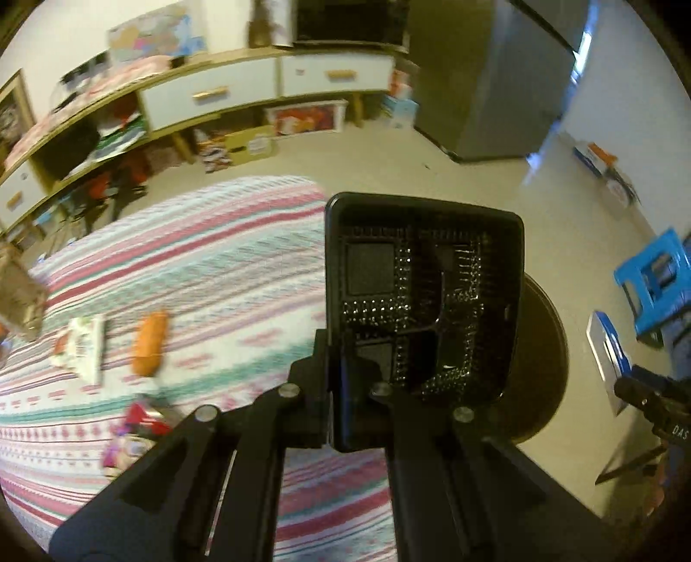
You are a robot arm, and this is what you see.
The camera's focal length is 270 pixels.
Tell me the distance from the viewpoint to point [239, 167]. That's 33.8 in.
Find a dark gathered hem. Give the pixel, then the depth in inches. I don't see any dark gathered hem in this image.
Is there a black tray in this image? Yes.
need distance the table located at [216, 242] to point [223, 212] ~1.9 in
